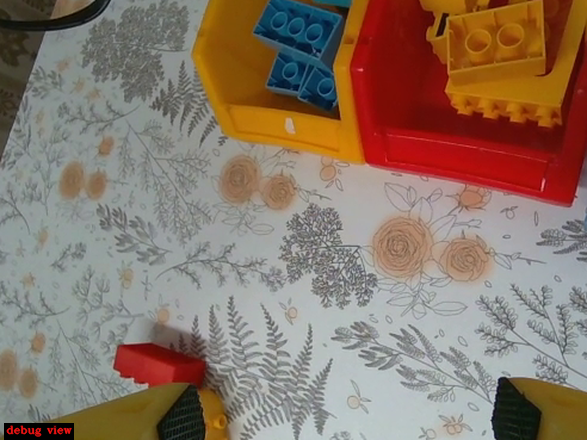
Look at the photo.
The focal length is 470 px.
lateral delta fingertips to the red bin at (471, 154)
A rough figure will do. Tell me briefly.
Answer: 7 centimeters right, more or less.
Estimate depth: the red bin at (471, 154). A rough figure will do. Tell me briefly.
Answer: About 25 centimeters from the camera.
